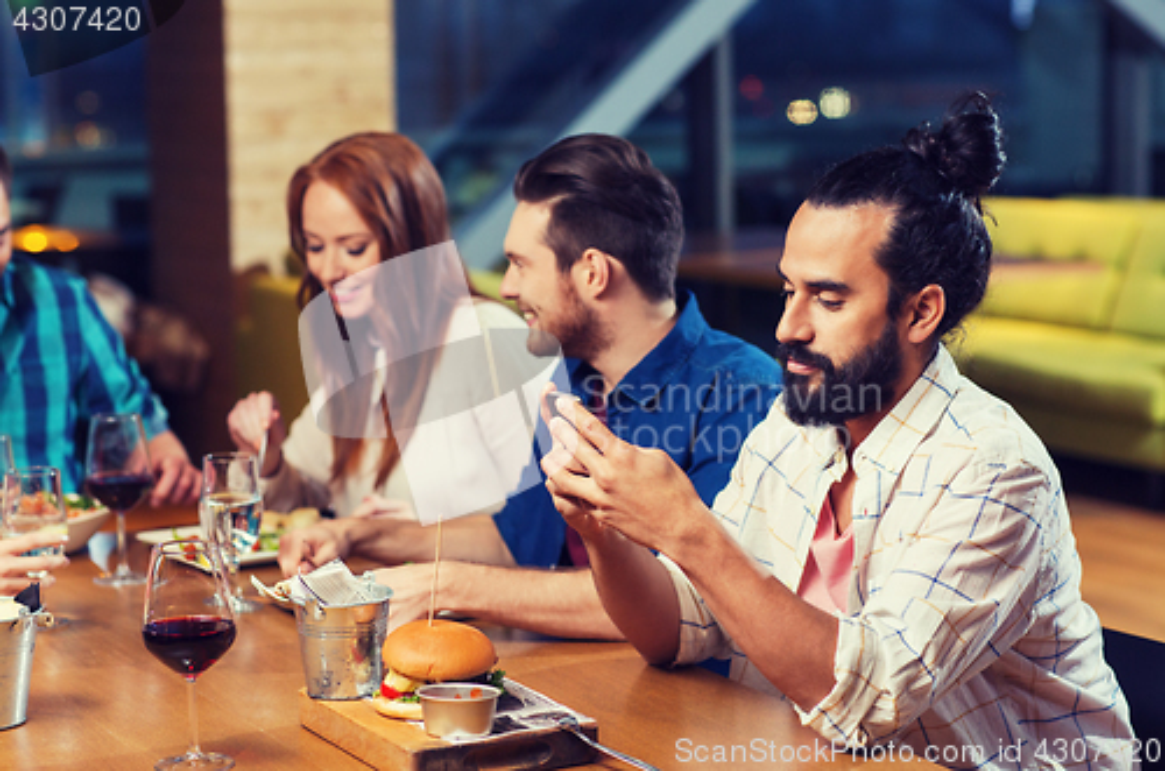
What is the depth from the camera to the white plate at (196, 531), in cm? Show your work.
Opposite edges: (139, 532), (276, 555)
Physical span across the view ≈ 17.2 cm
Apparent span = √((276 - 139)² + (555 - 532)²) = 139 px
Focal length ≈ 2780 px
Distance from the camera = focal length · physical span / apparent span = 2780 · 17.2 / 139 = 344.0 cm
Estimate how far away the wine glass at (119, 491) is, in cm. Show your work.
Opposite edges: (119, 414), (119, 586)
Physical span across the view ≈ 20.3 cm
Apparent span = 586 - 414 = 172 px
Distance from the camera = focal length · physical span / apparent span = 2780 · 20.3 / 172 = 328.1 cm
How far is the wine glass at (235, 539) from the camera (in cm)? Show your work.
Opposite edges: (236, 451), (236, 612)
Physical span across the view ≈ 18.4 cm
Apparent span = 612 - 451 = 161 px
Distance from the camera = focal length · physical span / apparent span = 2780 · 18.4 / 161 = 317.7 cm
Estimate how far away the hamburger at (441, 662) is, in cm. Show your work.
Opposite edges: (380, 686), (503, 685)
Physical span across the view ≈ 11.5 cm
Apparent span = √((503 - 380)² + (686 - 685)²) = 123 px
Distance from the camera = focal length · physical span / apparent span = 2780 · 11.5 / 123 = 259.9 cm
